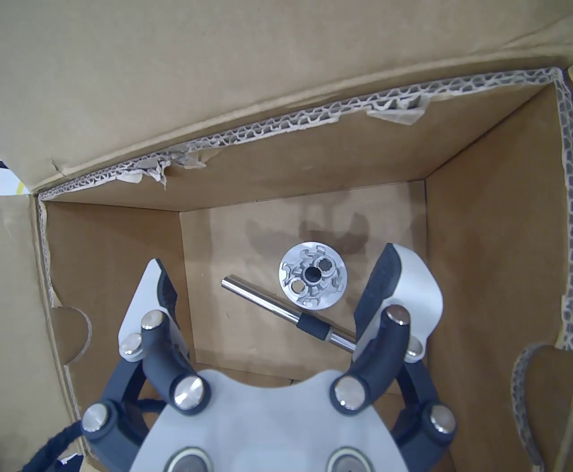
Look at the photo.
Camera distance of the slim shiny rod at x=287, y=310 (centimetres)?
24.2 centimetres.
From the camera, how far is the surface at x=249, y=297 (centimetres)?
25.4 centimetres.
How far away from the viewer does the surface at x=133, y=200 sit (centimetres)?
19.0 centimetres.
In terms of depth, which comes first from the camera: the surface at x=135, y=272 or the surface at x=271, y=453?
The surface at x=271, y=453.
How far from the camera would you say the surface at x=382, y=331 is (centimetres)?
7.1 centimetres.
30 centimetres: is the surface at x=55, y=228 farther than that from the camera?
No.
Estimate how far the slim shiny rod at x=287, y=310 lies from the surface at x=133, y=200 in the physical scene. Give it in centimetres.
18.7 centimetres.
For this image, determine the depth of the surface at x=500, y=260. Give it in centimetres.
10.1 centimetres.
